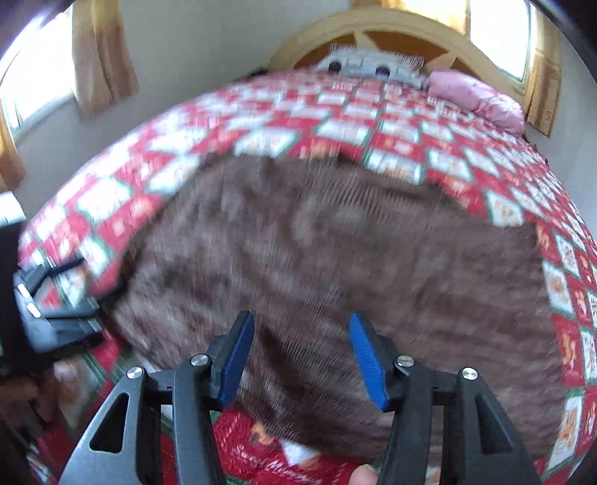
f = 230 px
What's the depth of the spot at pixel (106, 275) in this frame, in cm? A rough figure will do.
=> 16 cm from the camera.
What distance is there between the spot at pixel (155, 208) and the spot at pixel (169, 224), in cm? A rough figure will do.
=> Best guess: 6 cm.
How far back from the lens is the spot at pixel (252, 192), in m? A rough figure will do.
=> It's about 0.21 m away.
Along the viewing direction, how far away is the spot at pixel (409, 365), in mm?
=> The spot at pixel (409, 365) sits about 69 mm away.
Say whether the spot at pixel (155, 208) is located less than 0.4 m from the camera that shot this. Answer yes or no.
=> yes
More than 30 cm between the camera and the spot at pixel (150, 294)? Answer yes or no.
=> no
